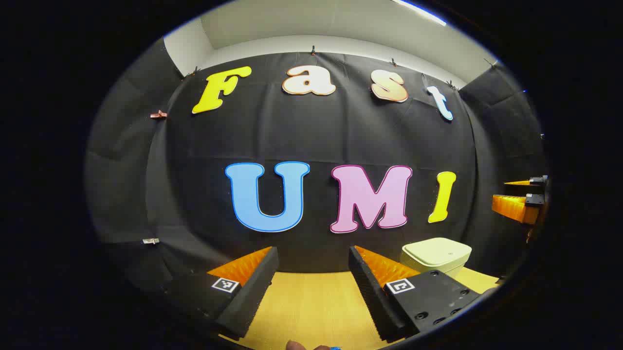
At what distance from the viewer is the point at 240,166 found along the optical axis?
0.528 m

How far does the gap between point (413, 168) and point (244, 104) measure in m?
0.772

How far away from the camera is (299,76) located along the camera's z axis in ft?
1.795

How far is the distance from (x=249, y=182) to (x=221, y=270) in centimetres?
48.4

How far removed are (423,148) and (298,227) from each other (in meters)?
0.651

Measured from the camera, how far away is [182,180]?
0.519 metres

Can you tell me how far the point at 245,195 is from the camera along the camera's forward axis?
53.2cm

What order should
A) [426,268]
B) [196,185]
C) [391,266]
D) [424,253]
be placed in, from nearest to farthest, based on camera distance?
[391,266] → [426,268] → [424,253] → [196,185]

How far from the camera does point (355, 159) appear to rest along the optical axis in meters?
0.548

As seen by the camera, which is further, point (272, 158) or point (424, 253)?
point (272, 158)

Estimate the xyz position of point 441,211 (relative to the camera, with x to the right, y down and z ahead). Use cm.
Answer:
(62.9, 17.9, 55.6)

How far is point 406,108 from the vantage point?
22.13 inches

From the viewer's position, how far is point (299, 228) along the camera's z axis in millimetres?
567

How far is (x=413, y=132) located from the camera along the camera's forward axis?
555mm

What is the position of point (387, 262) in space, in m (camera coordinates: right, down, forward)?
(0.059, 0.075, 0.096)

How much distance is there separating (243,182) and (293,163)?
0.202 meters

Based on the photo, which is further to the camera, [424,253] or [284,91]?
[284,91]
